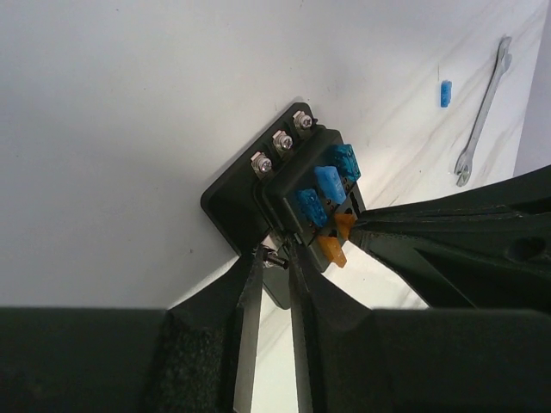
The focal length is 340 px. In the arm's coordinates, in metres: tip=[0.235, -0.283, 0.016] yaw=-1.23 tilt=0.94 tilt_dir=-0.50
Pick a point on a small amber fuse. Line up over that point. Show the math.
Small amber fuse: at (330, 244)
Spot straight below the gripper: (261, 248)
Gap right in the image ≈ 0.021 m
Gap up in the image ≈ 0.001 m
Image right, in the arm's axes = (cos(yaw), sin(yaw)) = (cos(-1.23), sin(-1.23)) = (0.334, -0.942)
Image up, in the arm's axes = (-sin(yaw), cos(yaw)) = (0.942, 0.334)
Move = gap right × image right + gap up × image up = 0.021 × (0.334, -0.942) + 0.001 × (0.942, 0.334) = (0.008, -0.019) m
Goal = tip + move = (0.235, -0.283) + (0.008, -0.019) = (0.243, -0.302) m
Length of the move = √(0.008² + (-0.019)²) = 0.021 m
Lined up before moving (within 0.02 m)? 0.021 ≥ 0.02, so no
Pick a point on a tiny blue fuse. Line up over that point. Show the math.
Tiny blue fuse: at (446, 85)
Spot straight below the gripper: (261, 248)
Gap right in the image ≈ 0.197 m
Gap up in the image ≈ 0.072 m
Image right, in the arm's axes = (cos(yaw), sin(yaw)) = (cos(-1.23), sin(-1.23)) = (0.334, -0.942)
Image up, in the arm's axes = (-sin(yaw), cos(yaw)) = (0.942, 0.334)
Move = gap right × image right + gap up × image up = 0.197 × (0.334, -0.942) + 0.072 × (0.942, 0.334) = (0.134, -0.162) m
Goal = tip + move = (0.235, -0.283) + (0.134, -0.162) = (0.369, -0.445) m
Length of the move = √(0.134² + (-0.162)²) = 0.210 m
Lined up before moving (within 0.02 m)? 0.210 ≥ 0.02, so no
